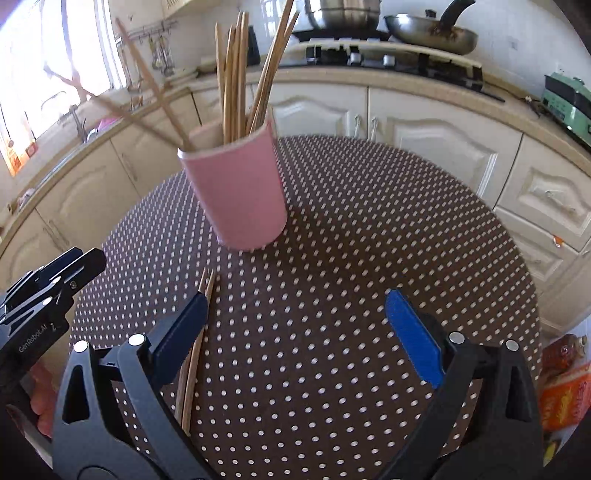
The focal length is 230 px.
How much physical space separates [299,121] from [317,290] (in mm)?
623

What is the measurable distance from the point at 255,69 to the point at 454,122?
70.2 cm

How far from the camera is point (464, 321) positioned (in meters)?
0.141

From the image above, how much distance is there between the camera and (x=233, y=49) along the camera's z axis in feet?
0.563

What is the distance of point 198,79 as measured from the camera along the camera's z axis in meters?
0.949

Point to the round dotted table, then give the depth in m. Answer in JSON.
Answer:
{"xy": [369, 221], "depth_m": 0.233}

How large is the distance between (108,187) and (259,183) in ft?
2.989

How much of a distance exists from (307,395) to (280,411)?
0.076 ft

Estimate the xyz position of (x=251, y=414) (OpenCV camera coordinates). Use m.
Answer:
(-0.033, 0.133, 0.120)

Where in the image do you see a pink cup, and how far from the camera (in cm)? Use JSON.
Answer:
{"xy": [240, 195], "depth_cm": 18.0}

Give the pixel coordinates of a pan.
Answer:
(432, 33)

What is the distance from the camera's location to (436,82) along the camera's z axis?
378mm

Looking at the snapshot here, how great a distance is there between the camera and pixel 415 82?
1.263 ft

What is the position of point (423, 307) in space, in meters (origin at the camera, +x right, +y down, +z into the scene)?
(0.104, 0.066, 0.160)

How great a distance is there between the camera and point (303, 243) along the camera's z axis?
0.735ft

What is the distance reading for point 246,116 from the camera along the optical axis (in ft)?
0.636

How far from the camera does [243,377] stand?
0.461 ft

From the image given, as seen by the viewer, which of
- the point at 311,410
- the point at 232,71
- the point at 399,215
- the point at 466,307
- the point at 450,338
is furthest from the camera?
the point at 399,215

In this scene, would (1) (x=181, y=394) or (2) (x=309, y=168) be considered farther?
(2) (x=309, y=168)

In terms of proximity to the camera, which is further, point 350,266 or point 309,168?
point 309,168
